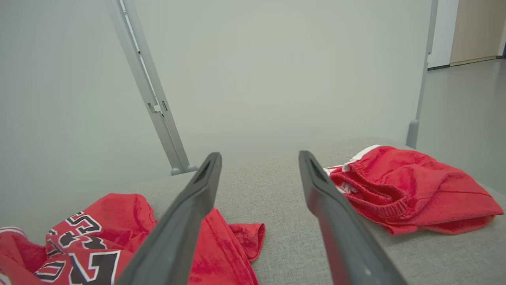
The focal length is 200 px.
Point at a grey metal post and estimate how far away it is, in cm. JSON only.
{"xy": [121, 10], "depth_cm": 56.0}
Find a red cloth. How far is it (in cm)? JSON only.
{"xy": [413, 194], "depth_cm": 22.4}
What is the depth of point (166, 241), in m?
0.061
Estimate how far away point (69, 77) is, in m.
0.620
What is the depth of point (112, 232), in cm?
25.8
